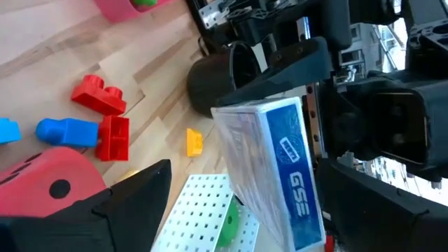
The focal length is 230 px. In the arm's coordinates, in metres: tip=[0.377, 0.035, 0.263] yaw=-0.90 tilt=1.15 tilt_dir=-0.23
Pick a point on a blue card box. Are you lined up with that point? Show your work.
Blue card box: at (280, 168)
Where the gripper would land if lowered vertically: (246, 167)
Error right in the image ≈ -0.008 m (measured parallel to the ground, though from here the point appears right of the landing spot)
Error up in the image ≈ -0.002 m
Image right, in the arm's axes = (cos(yaw), sin(yaw)) = (cos(-0.90), sin(-0.90)) = (0.622, -0.783)
Image up, in the arm's axes = (-sin(yaw), cos(yaw)) = (0.783, 0.622)
Move = error right * image right + error up * image up = -0.008 * (0.622, -0.783) + (-0.002) * (0.783, 0.622) = (-0.007, 0.005) m
Goal = tip + move = (0.377, 0.035) + (-0.007, 0.005) = (0.370, 0.040) m
Distance to move = sqrt((-0.007)^2 + 0.005^2) = 0.009 m
Lined up (within 0.02 m)? 0.009 < 0.02, so yes
